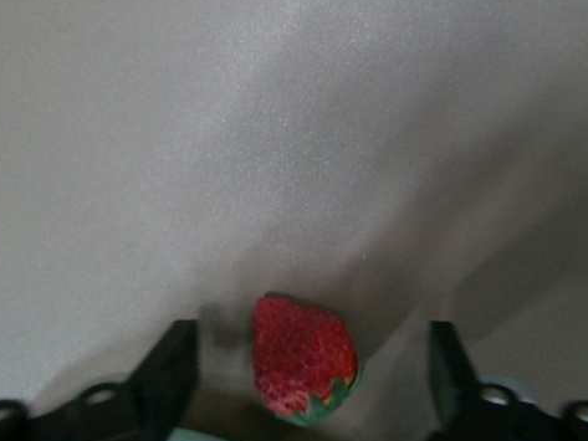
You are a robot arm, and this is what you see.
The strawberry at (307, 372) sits 14 cm from the camera.
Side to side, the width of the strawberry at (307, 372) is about 3 cm.
